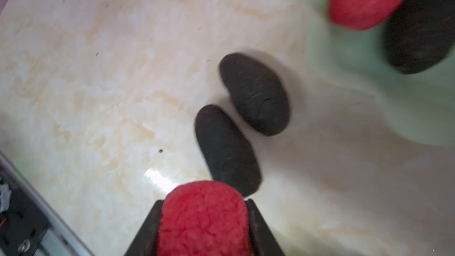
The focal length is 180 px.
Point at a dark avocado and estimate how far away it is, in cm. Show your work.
Location: (226, 149)
Edge pixels: (205, 159), (248, 141)
Size in the image = sqrt((248 - 205)**2 + (159 - 141)**2) = 47 px
Real size ~ 4.5 cm
Depth = focal length * real size / size in the image = 180 * 4.5 / 47 = 17.2 cm
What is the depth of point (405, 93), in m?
0.167
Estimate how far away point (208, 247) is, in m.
0.065
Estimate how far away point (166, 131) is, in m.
0.237
